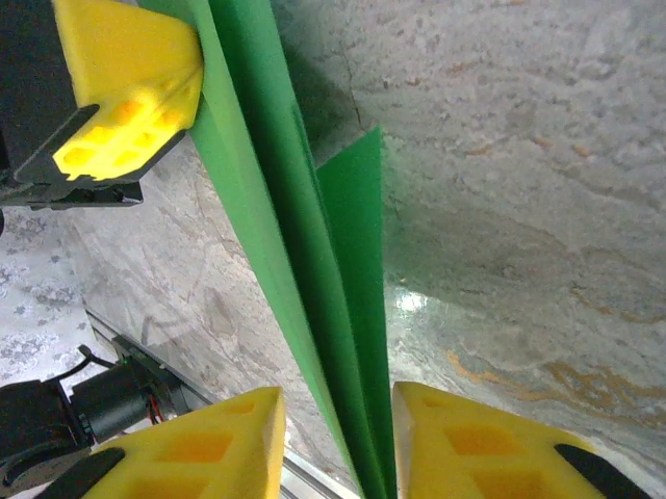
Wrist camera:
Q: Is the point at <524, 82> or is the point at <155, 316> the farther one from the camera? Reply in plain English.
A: In terms of distance to the camera, between the point at <524, 82> and the point at <155, 316> the larger belongs to the point at <155, 316>.
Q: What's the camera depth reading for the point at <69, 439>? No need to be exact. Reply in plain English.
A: From the viewpoint of this photo, the point at <69, 439> is 14 in away.
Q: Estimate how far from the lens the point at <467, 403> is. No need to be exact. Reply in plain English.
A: The point at <467, 403> has a depth from the camera of 3 in.
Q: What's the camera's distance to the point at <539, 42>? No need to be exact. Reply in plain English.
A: The image puts the point at <539, 42> at a depth of 3 in.
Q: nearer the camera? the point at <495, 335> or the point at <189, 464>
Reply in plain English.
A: Between the point at <495, 335> and the point at <189, 464>, the lens is nearest to the point at <189, 464>.
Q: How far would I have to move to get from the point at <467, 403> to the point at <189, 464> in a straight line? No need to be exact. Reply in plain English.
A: A string stretched from the point at <467, 403> to the point at <189, 464> would measure 2 in.
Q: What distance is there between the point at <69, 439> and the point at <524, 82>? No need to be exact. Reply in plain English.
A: As the crow flies, the point at <69, 439> to the point at <524, 82> is 17 in.
